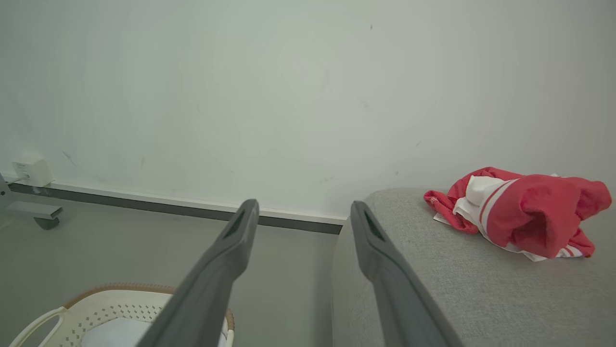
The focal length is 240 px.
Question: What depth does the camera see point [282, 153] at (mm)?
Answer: about 663 mm

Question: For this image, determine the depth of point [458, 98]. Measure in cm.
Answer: about 55.1 cm

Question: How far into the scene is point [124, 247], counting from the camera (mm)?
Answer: about 669 mm

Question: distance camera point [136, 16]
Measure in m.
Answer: about 0.515 m

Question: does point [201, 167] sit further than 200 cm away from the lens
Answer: no

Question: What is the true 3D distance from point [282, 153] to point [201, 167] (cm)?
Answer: about 25.8 cm

